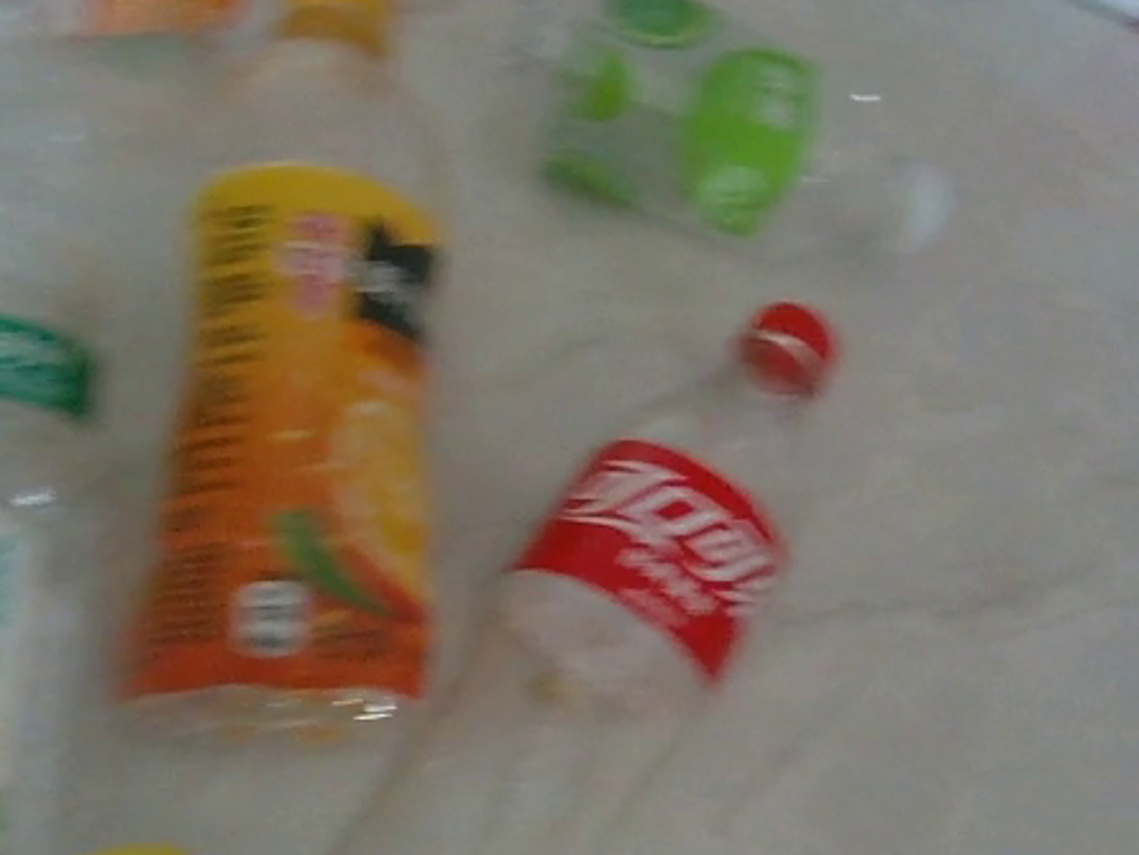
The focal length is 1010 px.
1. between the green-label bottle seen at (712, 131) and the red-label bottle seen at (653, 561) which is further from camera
The green-label bottle is further away.
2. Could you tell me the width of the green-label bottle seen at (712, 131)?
roughly 2.5 inches
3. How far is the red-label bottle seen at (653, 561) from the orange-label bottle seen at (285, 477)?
My estimate is 3.3 inches.
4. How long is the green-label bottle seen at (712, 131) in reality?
Best guess, 6.1 inches.
